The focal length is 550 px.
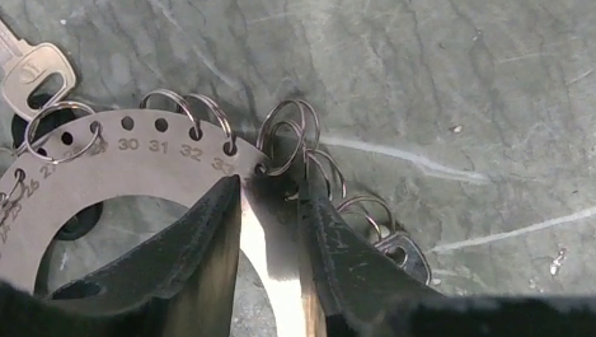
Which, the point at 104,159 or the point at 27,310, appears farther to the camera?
the point at 104,159

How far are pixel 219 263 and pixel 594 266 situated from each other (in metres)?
0.112

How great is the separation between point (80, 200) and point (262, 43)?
0.079 meters

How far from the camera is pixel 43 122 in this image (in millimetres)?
179

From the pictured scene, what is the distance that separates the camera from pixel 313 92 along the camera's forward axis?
6.33 inches

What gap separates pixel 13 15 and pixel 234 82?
0.266 ft

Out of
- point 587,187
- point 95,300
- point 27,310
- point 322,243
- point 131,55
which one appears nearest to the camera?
point 27,310

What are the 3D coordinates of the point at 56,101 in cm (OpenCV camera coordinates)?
(-7.9, -2.2, 17.8)

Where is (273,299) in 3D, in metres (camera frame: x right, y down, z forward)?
(-0.008, 0.040, 0.173)

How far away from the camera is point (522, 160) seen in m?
0.152

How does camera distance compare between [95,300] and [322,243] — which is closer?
[95,300]

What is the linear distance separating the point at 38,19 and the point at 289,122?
0.299ft

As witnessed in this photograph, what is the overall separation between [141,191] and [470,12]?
0.368 feet

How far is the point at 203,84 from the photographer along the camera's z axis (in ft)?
0.550

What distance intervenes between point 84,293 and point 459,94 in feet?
0.372

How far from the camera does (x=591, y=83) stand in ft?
0.474

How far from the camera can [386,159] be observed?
159 millimetres

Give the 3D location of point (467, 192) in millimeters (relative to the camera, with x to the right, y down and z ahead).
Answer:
(48, 7, 156)

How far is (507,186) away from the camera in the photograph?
6.05 inches

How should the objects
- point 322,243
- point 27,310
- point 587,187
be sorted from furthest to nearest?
1. point 587,187
2. point 322,243
3. point 27,310

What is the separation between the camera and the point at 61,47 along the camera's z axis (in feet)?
0.578

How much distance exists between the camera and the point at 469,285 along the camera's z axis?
0.527 feet

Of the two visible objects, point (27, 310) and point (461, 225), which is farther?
point (461, 225)
